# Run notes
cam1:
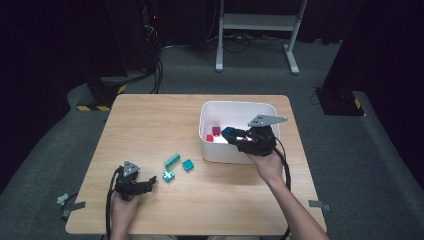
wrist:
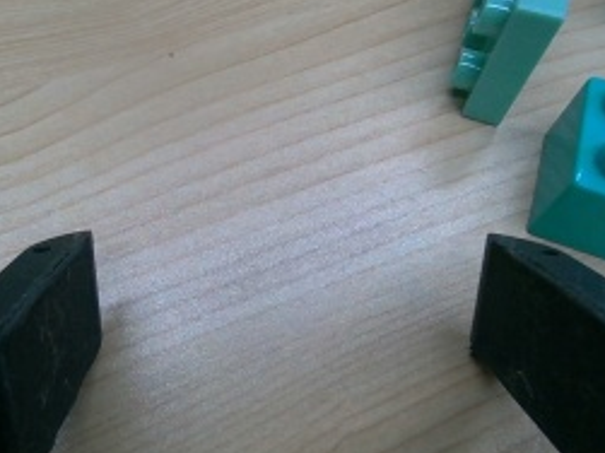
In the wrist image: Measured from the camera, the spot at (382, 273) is 11 cm away.
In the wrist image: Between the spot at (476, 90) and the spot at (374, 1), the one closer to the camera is the spot at (476, 90).
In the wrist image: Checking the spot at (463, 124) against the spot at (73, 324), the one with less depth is the spot at (73, 324).
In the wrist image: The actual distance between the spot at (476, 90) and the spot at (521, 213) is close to 3 cm.
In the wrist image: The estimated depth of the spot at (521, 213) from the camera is 13 cm.
